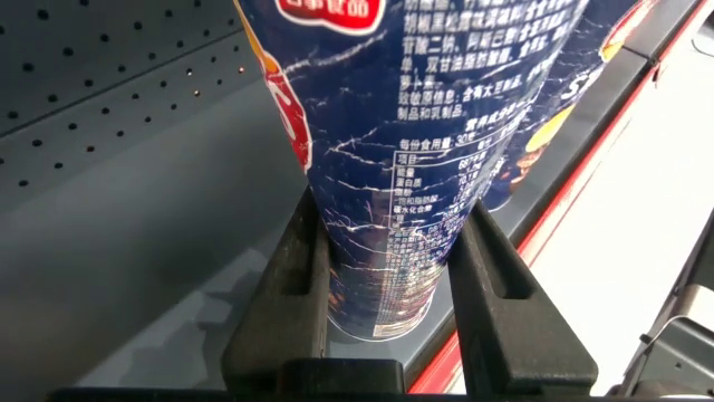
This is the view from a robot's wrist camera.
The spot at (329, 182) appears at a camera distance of 7.4cm.
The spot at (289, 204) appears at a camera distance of 29.0cm.
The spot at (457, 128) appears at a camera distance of 5.8cm.
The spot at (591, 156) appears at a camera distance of 36.3cm.
